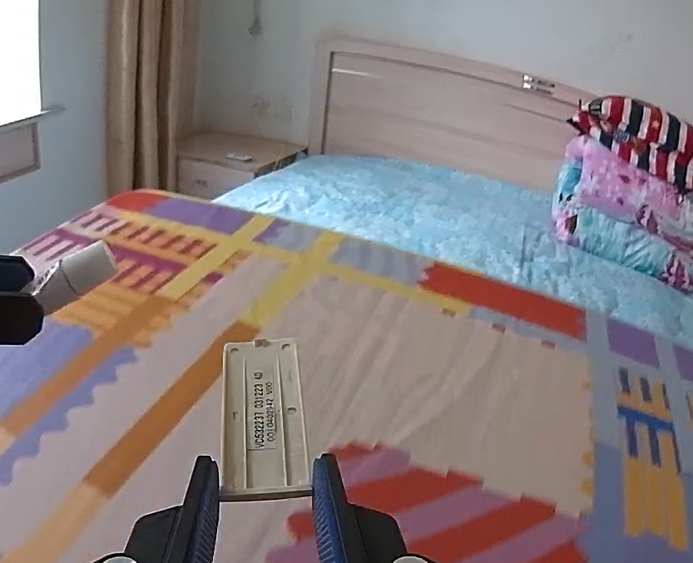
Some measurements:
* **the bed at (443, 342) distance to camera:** 43.9 centimeters.
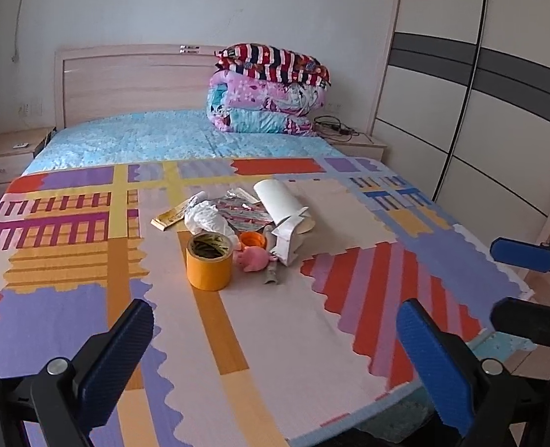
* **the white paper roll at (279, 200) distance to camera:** 41.0 centimeters.
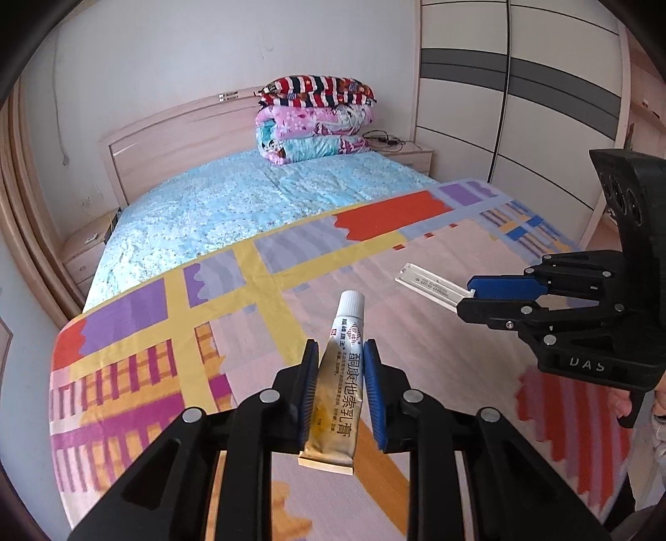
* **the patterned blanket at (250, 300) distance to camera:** 22.6 centimeters.
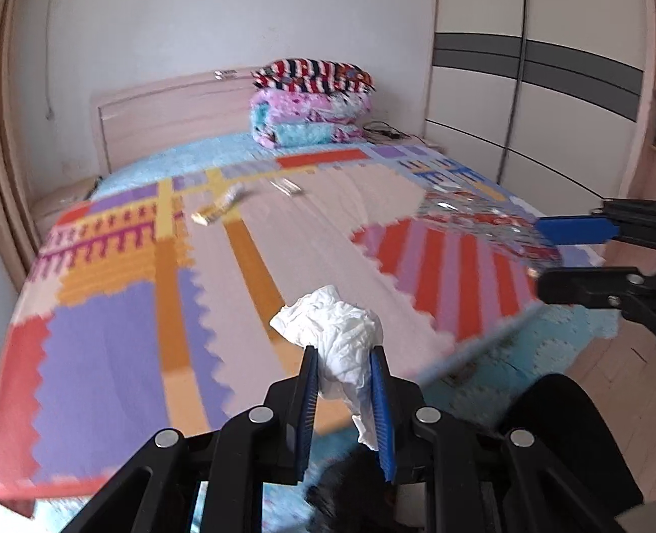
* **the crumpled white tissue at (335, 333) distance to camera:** 11.6 centimeters.
